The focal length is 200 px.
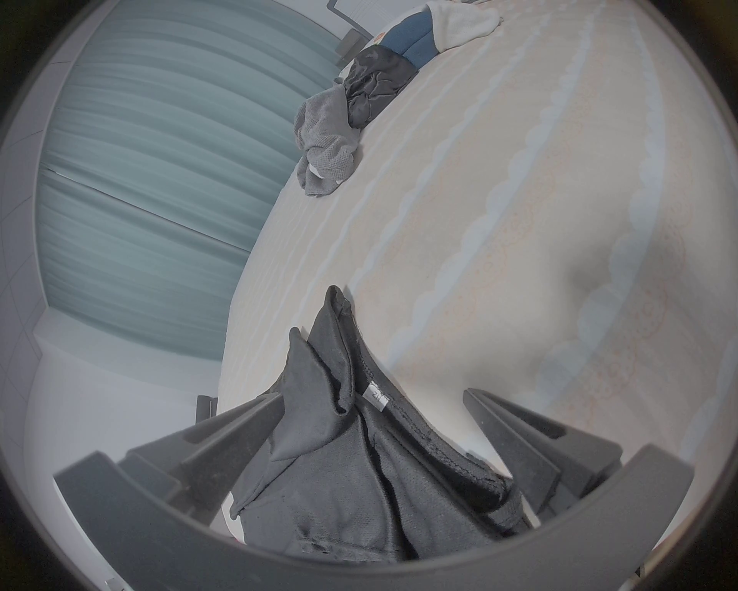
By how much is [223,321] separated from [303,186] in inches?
77.13

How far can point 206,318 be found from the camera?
165.1 cm

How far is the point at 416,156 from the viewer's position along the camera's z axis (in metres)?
0.17

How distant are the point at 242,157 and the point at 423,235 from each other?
4.987ft

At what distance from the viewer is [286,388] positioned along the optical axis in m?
0.21

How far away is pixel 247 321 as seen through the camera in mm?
539

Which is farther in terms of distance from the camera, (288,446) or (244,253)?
(244,253)

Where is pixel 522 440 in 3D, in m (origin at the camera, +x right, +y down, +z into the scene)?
(0.050, 0.046, 0.045)

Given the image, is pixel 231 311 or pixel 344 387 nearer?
pixel 344 387

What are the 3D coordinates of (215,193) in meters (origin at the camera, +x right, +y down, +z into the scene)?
(-1.069, -0.720, 1.079)

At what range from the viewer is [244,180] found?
3.656 ft

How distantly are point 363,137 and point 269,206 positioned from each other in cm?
128.3

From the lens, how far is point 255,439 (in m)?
0.06

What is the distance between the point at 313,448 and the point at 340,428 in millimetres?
51

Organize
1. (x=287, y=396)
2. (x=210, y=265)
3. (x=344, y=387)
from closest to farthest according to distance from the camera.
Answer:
1. (x=344, y=387)
2. (x=287, y=396)
3. (x=210, y=265)

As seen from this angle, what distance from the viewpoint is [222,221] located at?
121.6 centimetres

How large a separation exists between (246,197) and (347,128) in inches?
50.50

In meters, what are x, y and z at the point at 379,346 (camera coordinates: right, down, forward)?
(0.008, 0.035, 0.141)

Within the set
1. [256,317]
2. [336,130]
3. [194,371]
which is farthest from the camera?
[194,371]

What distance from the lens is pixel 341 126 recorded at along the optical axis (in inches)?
11.12

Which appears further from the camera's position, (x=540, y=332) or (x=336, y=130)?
(x=336, y=130)

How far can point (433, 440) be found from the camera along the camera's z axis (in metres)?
0.09
